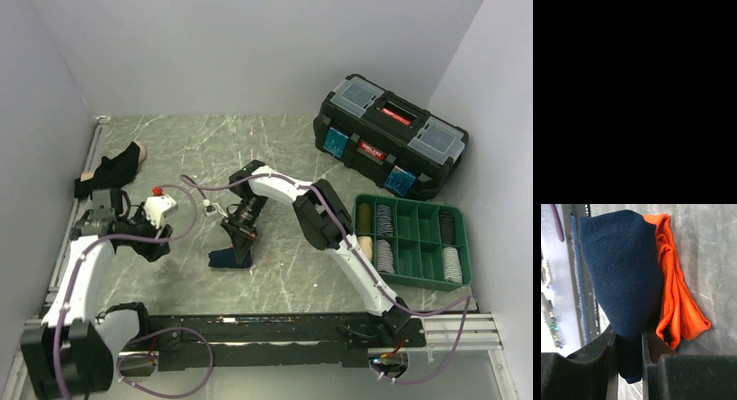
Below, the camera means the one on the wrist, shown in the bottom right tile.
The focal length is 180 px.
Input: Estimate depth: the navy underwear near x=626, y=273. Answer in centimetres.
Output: 10.1 cm
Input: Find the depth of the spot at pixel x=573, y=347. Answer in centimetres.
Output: 52.6 cm
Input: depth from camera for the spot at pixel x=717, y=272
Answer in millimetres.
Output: 99 mm
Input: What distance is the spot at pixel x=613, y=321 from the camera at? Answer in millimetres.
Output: 109 mm
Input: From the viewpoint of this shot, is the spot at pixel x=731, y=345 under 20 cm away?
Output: yes
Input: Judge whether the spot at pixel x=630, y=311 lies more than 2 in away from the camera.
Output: yes
